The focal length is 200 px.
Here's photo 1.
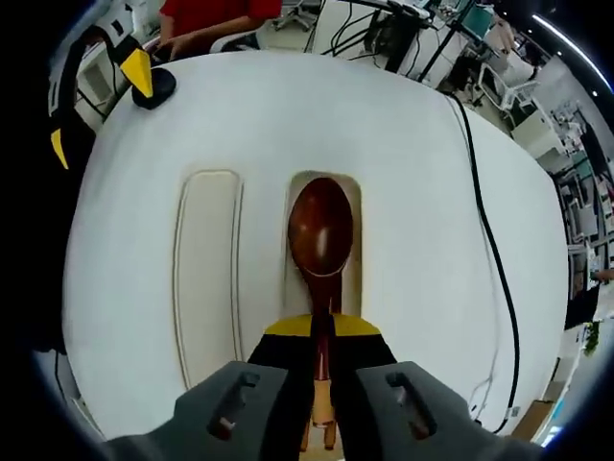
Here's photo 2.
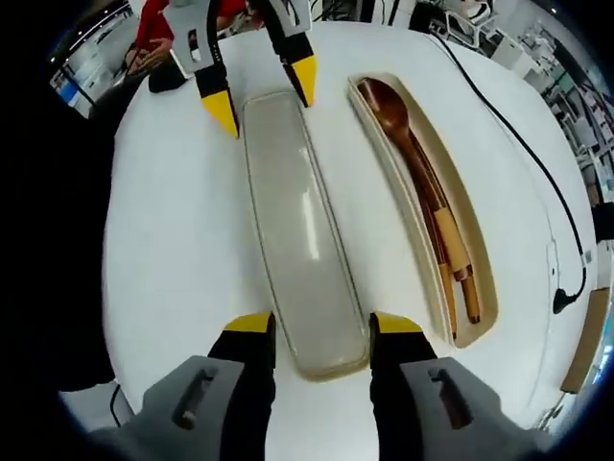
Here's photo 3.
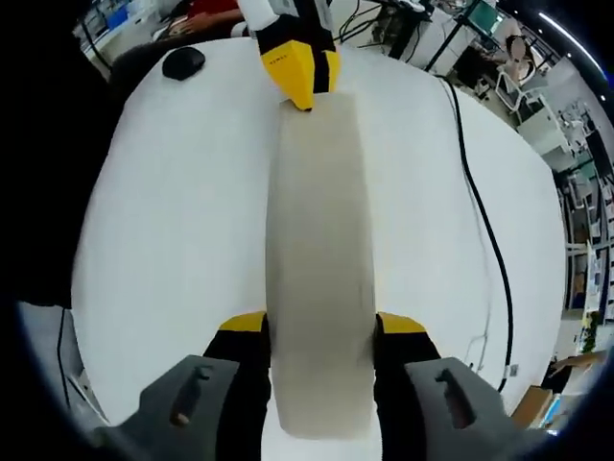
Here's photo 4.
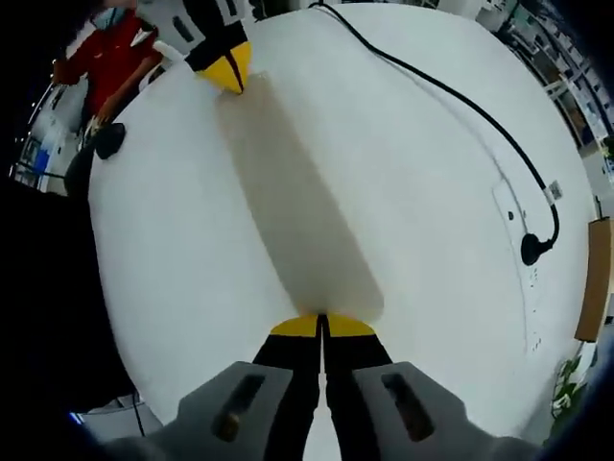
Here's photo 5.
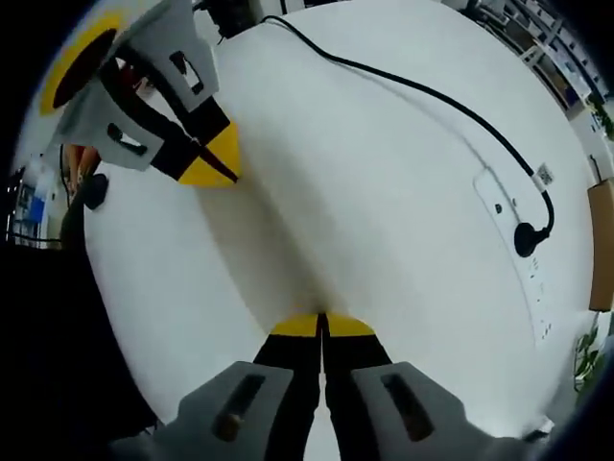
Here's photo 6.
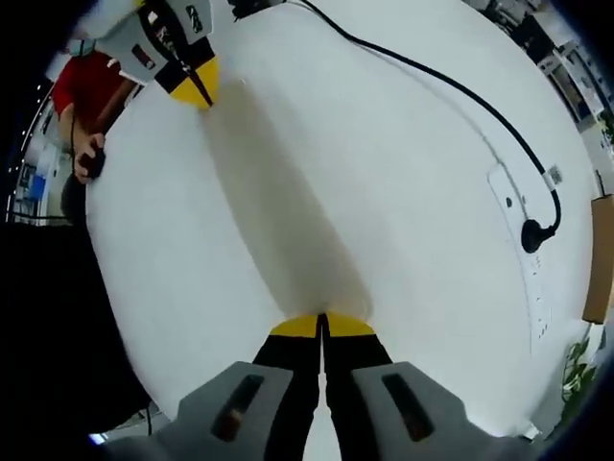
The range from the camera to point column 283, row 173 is 0.161m.
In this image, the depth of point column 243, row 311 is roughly 0.152m.
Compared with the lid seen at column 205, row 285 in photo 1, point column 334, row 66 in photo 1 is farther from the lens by 0.092m.
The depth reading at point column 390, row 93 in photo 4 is 0.176m.
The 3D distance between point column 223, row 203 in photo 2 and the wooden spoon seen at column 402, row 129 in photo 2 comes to 0.151m.
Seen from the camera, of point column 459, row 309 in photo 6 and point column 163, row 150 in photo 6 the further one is point column 163, row 150 in photo 6.
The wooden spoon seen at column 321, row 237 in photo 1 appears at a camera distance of 0.127m.
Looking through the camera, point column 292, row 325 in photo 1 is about 0.088m away.
